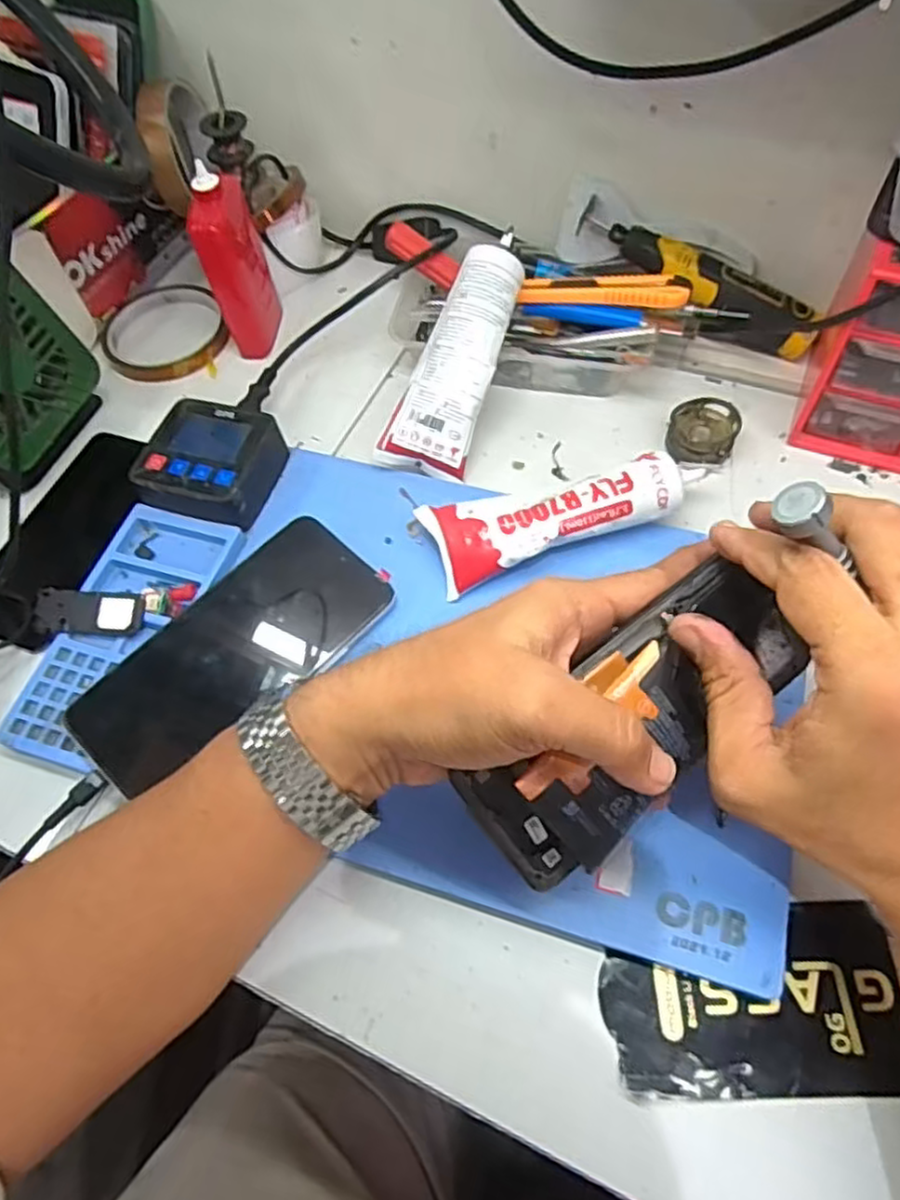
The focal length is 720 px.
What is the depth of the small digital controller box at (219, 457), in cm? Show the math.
Edge pixels: (146, 443), (280, 478)
True size ≈ 8.1 cm
Size in the image = √((280 - 146)² + (478 - 443)²) = 138 px
Depth = focal length × true size / size in the image = 720 × 8.1 / 138 = 42.3 cm
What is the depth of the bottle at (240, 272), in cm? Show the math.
Edge pixels: (198, 160), (264, 359)
True size ≈ 13.6 cm
Size in the image = √((264 - 198)² + (359 - 160)²) = 210 px
Depth = focal length × true size / size in the image = 720 × 13.6 / 210 = 46.6 cm
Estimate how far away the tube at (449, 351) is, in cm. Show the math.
Edge pixels: (487, 243), (418, 465)
True size ≈ 13.8 cm
Size in the image = √((487 - 418)² + (465 - 243)²) = 232 px
Depth = focal length × true size / size in the image = 720 × 13.8 / 232 = 42.8 cm
